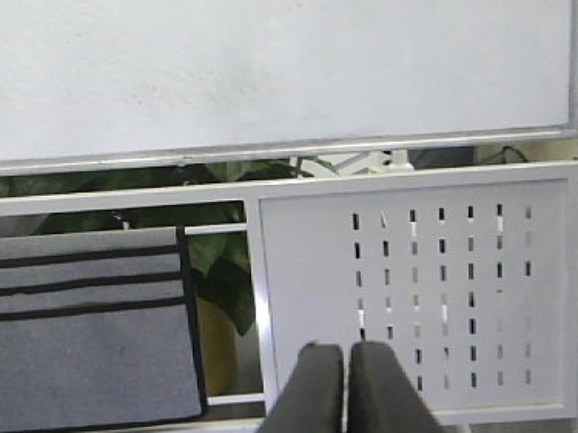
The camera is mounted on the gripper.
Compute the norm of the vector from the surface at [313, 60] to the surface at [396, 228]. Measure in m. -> 0.249
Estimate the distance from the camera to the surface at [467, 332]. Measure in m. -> 1.060
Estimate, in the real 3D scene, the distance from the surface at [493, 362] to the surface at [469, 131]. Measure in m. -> 0.338
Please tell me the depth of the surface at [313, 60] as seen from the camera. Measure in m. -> 0.960
